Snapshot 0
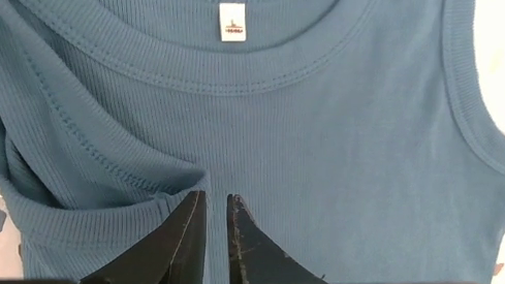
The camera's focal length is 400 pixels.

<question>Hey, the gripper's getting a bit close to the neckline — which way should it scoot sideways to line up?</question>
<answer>left</answer>
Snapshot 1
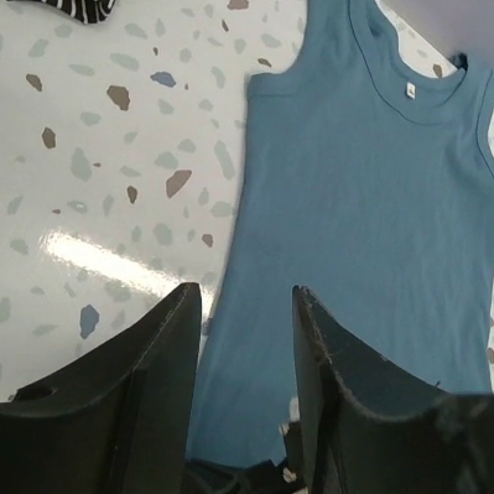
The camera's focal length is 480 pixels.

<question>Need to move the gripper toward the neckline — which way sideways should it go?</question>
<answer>right</answer>
